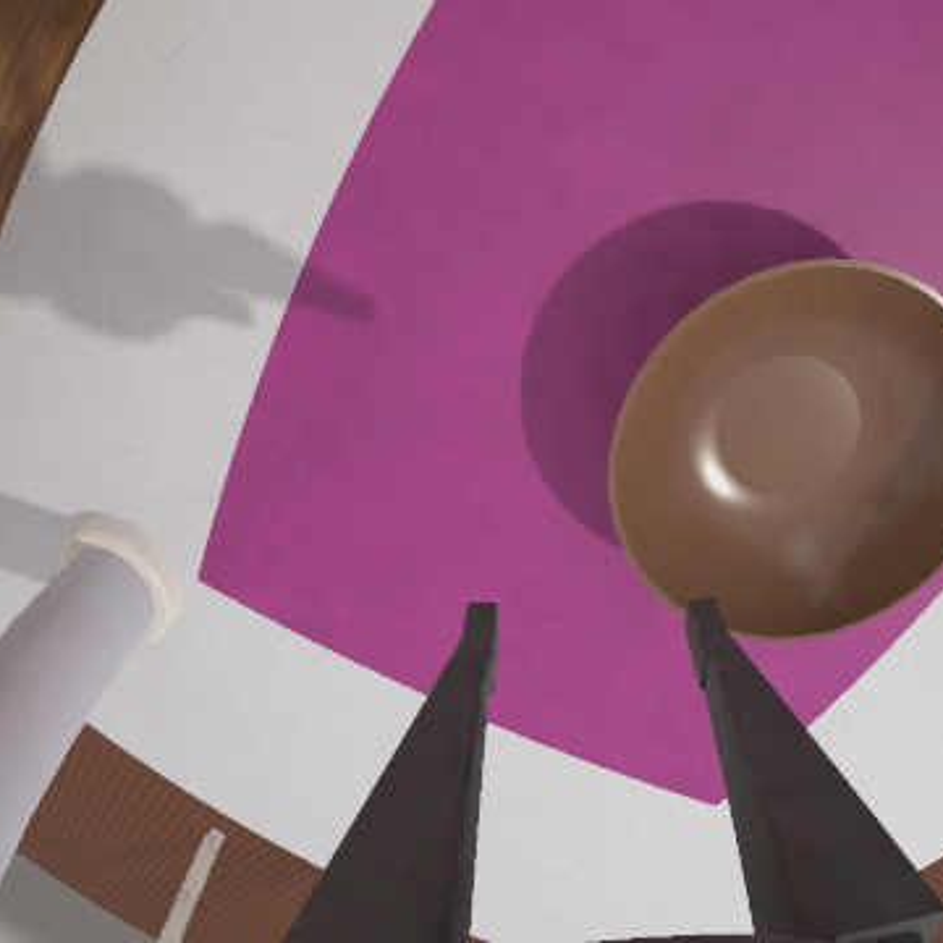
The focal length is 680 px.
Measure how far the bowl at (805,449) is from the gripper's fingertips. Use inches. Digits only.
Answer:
7.9
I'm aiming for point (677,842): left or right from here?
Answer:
right
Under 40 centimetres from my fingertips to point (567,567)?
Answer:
Yep
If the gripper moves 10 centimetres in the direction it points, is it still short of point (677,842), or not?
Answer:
Yep
